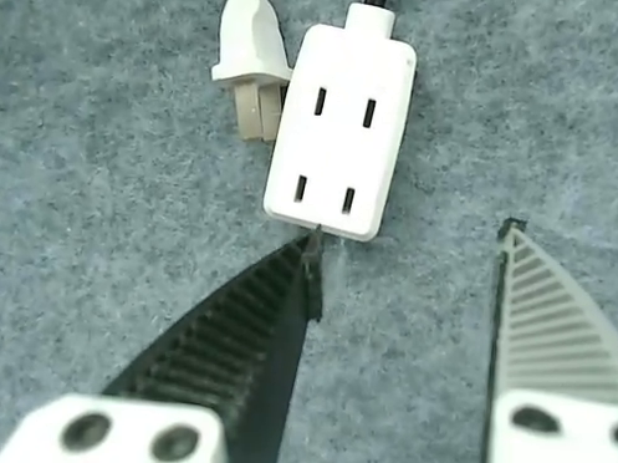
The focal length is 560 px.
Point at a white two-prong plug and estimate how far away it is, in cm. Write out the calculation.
Location: (254, 65)
Edge pixels: (220, 33), (282, 40)
Size in the image = sqrt((282 - 220)^2 + (40 - 33)^2) = 62 px
Physical size: about 1.6 cm
Distance = focal length * physical size / size in the image = 560 * 1.6 / 62 = 14.5 cm
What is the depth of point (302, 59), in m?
0.134
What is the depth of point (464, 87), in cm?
14.7
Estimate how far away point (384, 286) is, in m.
0.158
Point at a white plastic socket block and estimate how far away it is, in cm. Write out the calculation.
Location: (347, 101)
Edge pixels: (317, 226), (372, 6)
Size in the image = sqrt((372 - 317)^2 + (226 - 6)^2) = 227 px
Physical size: about 5.4 cm
Distance = focal length * physical size / size in the image = 560 * 5.4 / 227 = 13.3 cm
